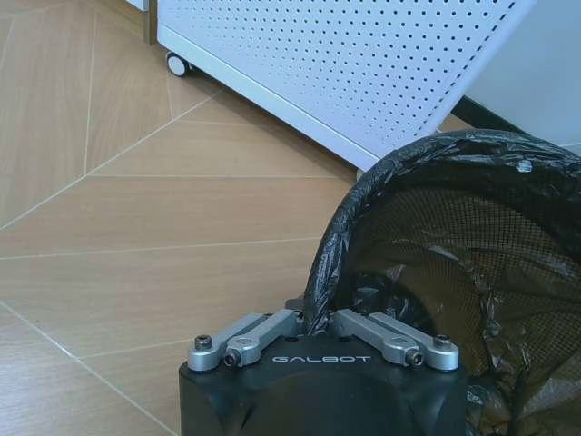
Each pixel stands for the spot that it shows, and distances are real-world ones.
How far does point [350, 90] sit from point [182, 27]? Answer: From point [182, 27] to point [350, 90] it is 34.7 centimetres.
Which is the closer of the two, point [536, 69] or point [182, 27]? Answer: Checking point [536, 69] against point [182, 27], the one with less depth is point [182, 27].
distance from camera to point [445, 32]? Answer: The photo places point [445, 32] at a depth of 46.3 centimetres.
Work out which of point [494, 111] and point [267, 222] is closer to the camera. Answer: Depth-wise, of point [494, 111] and point [267, 222], the nearer is point [267, 222].
